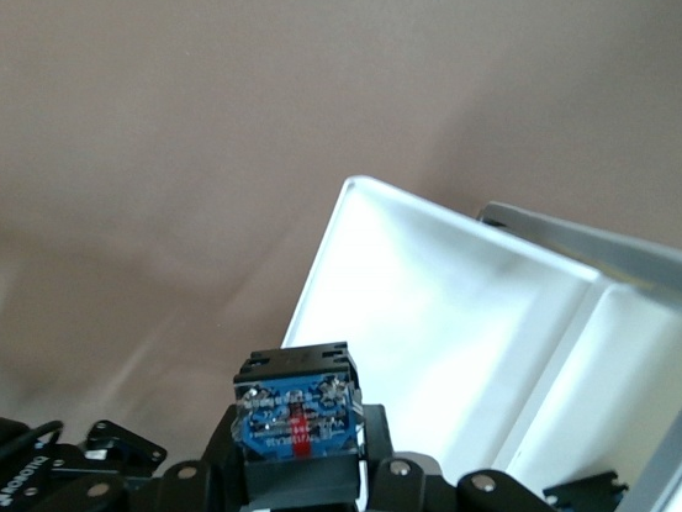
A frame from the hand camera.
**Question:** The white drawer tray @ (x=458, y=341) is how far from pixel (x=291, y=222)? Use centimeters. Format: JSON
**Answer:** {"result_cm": 19.3}

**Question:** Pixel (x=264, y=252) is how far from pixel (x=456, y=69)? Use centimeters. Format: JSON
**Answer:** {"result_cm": 21.9}

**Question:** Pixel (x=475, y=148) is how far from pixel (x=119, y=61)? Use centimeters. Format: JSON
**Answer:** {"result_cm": 30.2}

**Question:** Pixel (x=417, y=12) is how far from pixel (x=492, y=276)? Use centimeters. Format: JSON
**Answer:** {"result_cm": 23.4}

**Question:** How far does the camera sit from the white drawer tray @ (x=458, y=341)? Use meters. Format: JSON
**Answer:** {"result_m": 0.273}

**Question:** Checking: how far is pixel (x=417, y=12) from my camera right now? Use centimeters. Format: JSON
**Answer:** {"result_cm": 37.2}

